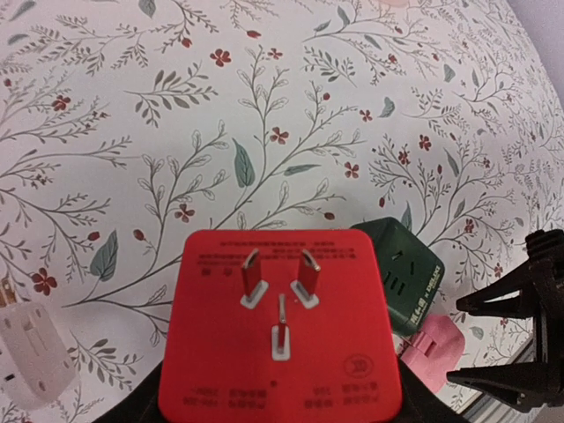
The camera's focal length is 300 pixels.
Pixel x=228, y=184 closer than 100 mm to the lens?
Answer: No.
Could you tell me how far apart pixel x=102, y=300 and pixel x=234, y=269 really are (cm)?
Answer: Best guess: 13.3 cm.
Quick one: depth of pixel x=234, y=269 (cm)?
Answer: Depth: 8.5 cm.
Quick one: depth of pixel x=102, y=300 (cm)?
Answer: Approximately 16.2 cm.
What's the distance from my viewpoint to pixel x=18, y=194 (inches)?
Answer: About 6.0 in from the camera.
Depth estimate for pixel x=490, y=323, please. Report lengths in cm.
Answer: The camera is 25.4 cm from pixel x=490, y=323.
